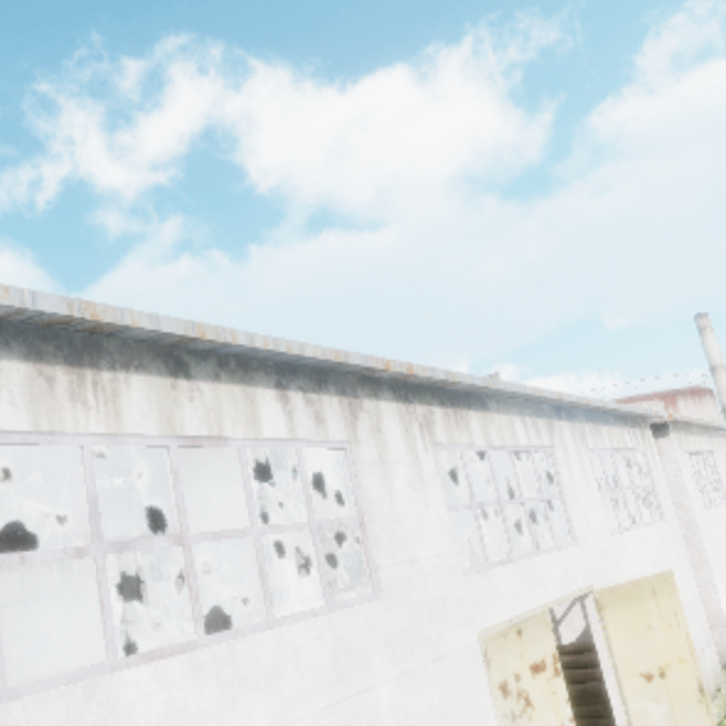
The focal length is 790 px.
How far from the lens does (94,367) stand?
720 centimetres

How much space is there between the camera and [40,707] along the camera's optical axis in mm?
5704

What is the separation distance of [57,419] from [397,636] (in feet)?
18.4

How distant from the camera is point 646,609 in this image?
17473 millimetres

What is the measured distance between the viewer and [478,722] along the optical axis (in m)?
11.3

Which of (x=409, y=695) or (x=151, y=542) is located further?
(x=409, y=695)

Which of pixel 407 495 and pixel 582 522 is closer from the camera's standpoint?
pixel 407 495

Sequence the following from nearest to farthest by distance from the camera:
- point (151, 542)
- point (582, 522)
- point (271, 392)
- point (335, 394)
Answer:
point (151, 542), point (271, 392), point (335, 394), point (582, 522)

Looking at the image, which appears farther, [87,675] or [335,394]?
[335,394]

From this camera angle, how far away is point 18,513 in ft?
67.7

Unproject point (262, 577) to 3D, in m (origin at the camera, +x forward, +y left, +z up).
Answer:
(8.40, 1.13, -2.35)

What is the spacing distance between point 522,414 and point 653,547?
783cm

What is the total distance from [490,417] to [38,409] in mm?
9987

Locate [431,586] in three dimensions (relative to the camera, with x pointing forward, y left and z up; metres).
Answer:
(11.31, -0.92, -3.23)

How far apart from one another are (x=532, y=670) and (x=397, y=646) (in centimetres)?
411

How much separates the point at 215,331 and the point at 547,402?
436 inches

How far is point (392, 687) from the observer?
32.0 ft

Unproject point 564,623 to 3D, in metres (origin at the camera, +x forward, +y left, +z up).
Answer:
(26.11, -6.34, -8.52)

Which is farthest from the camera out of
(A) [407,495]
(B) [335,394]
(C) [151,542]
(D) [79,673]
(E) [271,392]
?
(A) [407,495]

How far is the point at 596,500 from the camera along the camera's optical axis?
18902 millimetres

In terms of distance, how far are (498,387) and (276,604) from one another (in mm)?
20737

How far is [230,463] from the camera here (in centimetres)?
1344

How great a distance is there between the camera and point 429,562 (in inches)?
451
